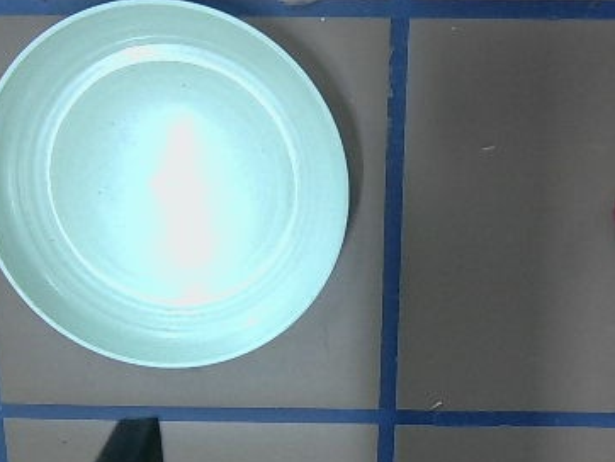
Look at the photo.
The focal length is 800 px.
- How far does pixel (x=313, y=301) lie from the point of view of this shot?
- I'd estimate 0.460 meters.
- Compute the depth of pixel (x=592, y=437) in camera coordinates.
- Roughly 0.473 meters.
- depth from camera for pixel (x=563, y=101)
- Close to 0.422 meters.
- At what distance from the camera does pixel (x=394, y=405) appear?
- Roughly 0.475 meters from the viewpoint.
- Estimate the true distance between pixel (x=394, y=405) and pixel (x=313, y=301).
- About 0.082 meters apart.
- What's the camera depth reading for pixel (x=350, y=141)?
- I'd say 0.434 meters.
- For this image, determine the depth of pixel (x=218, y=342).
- 0.451 meters, roughly.
